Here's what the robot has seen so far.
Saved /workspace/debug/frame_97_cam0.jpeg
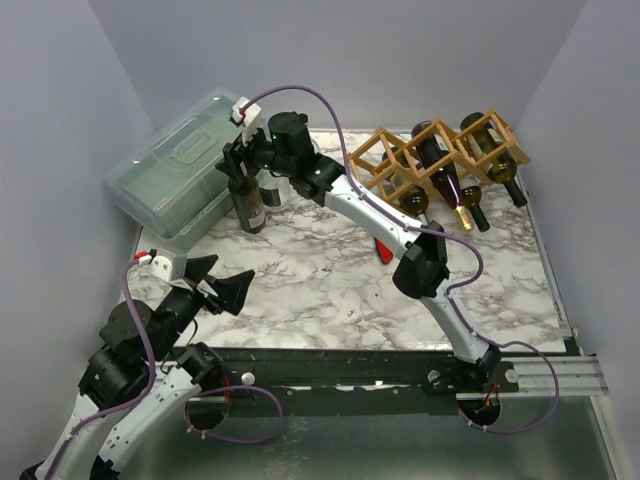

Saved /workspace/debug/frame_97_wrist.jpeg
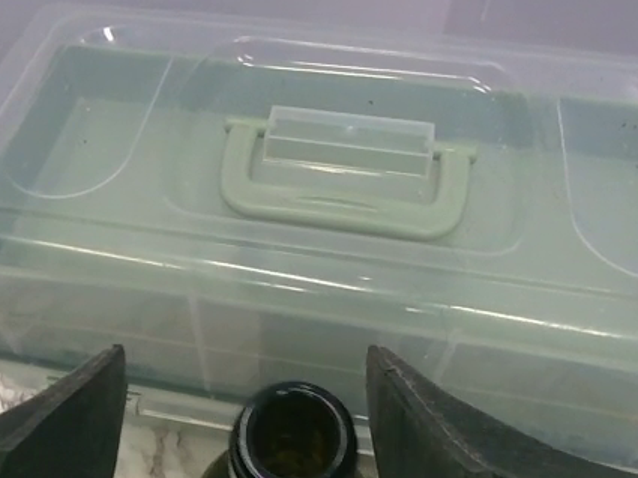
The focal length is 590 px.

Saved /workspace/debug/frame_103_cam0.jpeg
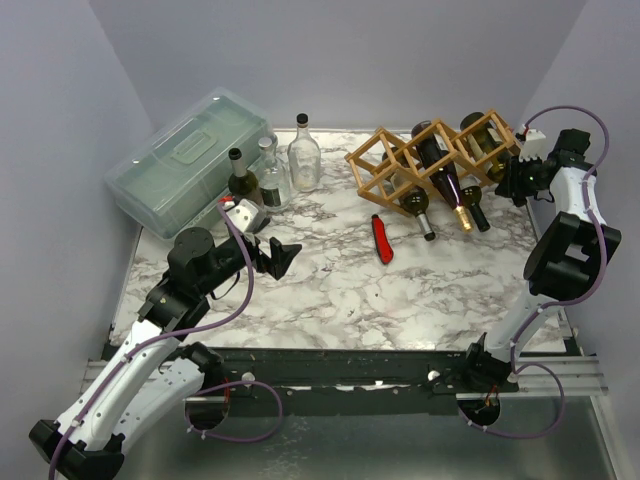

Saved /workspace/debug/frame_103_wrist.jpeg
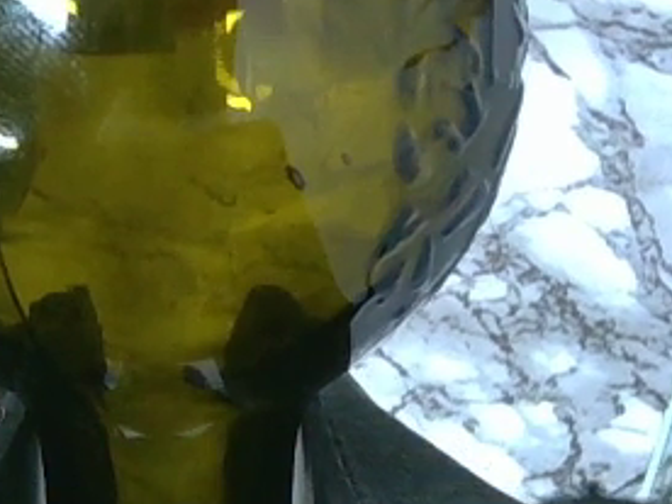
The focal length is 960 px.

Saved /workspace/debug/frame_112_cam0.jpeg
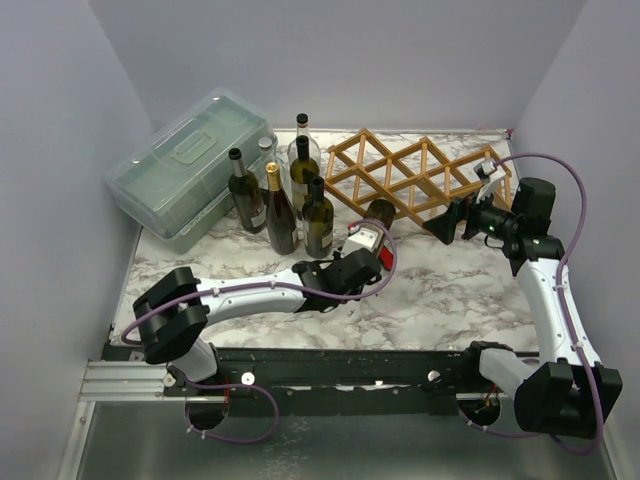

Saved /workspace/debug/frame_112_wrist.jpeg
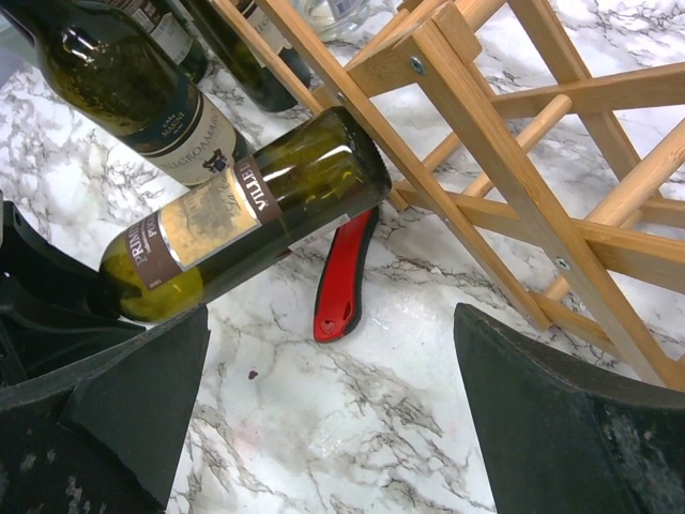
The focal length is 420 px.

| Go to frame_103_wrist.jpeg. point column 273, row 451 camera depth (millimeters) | 99 |
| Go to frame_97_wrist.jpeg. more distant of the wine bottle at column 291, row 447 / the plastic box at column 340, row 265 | plastic box |
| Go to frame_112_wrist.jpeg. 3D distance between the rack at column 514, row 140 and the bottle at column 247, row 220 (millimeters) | 166 |
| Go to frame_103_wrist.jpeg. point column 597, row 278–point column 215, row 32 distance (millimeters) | 208 |
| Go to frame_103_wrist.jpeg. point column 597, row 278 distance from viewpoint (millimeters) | 264 |
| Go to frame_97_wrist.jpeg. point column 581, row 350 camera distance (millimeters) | 246 |
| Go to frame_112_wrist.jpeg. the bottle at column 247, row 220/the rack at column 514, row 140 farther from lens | bottle |
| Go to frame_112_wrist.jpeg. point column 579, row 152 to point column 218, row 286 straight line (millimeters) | 310 |
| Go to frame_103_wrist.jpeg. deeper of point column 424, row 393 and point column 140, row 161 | point column 424, row 393 |
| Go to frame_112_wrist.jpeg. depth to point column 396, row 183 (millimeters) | 363 |
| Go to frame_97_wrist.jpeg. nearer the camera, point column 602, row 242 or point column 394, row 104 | point column 602, row 242 |
